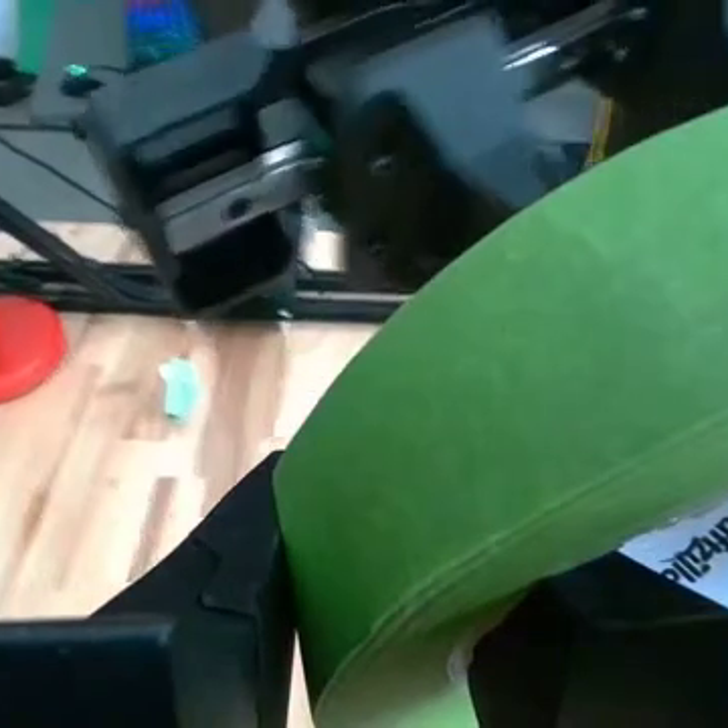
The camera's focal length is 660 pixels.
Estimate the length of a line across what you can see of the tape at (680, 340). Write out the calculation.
Real size ~ 3.0 cm
Edges: (524, 214), (710, 506)
Size in pixels = sqrt((710 - 524)**2 + (506 - 214)**2) = 346 px
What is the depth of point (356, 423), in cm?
6.9
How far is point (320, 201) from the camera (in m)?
0.138
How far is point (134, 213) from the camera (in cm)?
11.5
